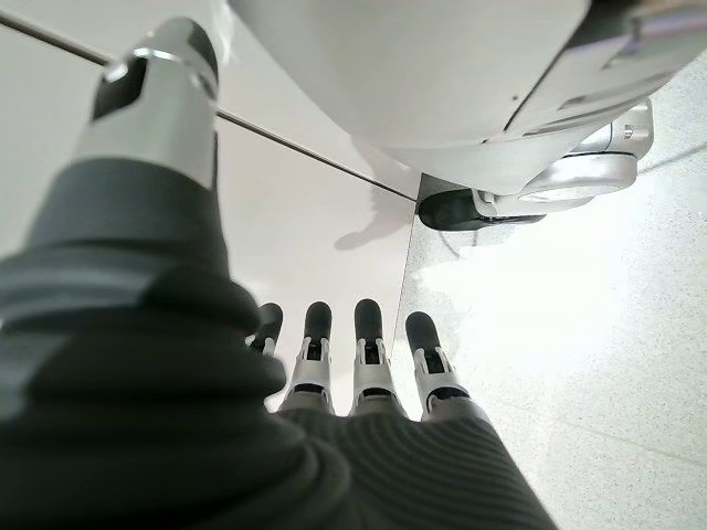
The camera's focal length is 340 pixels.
Estimate how far from the lens the surface at <474, 265> is. Report lengths in centimetres. 56.2 cm
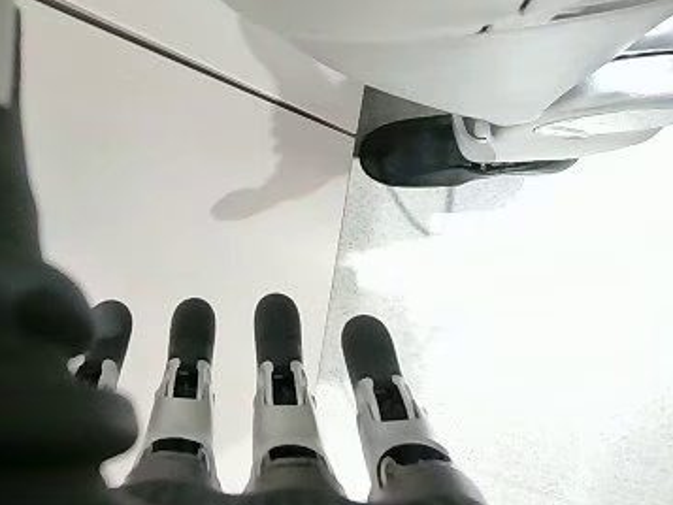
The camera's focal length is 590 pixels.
Estimate how far from the lens the surface at <483, 272> is. Report lengths in centimetres. 59.1 cm
